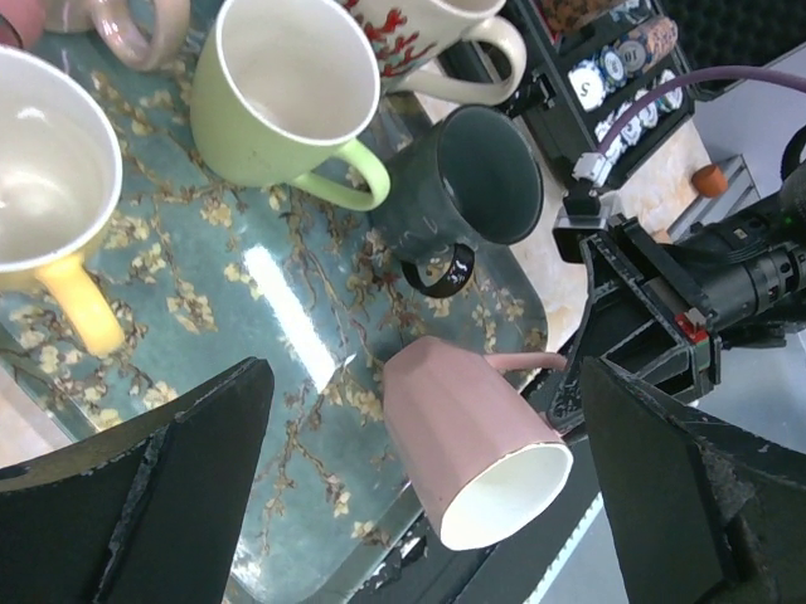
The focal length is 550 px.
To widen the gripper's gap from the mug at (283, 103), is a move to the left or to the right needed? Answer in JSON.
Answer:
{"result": "right"}
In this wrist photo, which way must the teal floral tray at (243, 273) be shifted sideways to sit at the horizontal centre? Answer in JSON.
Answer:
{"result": "right"}
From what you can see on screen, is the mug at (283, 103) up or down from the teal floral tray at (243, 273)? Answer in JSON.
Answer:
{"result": "up"}
